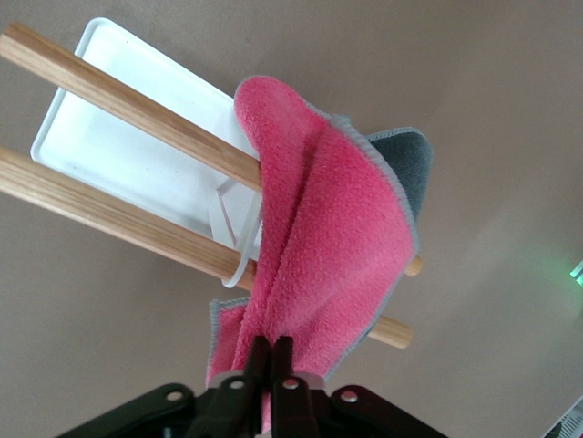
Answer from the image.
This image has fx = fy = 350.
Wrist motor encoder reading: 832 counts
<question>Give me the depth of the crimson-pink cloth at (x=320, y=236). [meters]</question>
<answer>0.151 m.</answer>
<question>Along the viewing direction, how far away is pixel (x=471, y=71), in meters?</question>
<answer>0.308 m.</answer>
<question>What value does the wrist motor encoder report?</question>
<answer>832 counts</answer>
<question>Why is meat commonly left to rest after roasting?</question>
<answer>Resting helps the meat retain its juices when it is carved.</answer>
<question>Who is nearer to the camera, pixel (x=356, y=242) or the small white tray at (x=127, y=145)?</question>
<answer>Pixel (x=356, y=242).</answer>
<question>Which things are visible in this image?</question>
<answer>A pink cloth, a dark grey-green cloth, wooden rods, a white tray with a white item in it, and a black gripper are visible.</answer>
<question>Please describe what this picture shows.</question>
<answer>A black gripper is at a pink cloth with grey edging that hangs over two wooden rods, with a dark grey-green cloth behind it and a white tray beneath the rods on a plain brownish-grey surface.</answer>
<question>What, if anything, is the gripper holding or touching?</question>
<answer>The gripper appears to be grasping the lower end of the pink cloth.</answer>
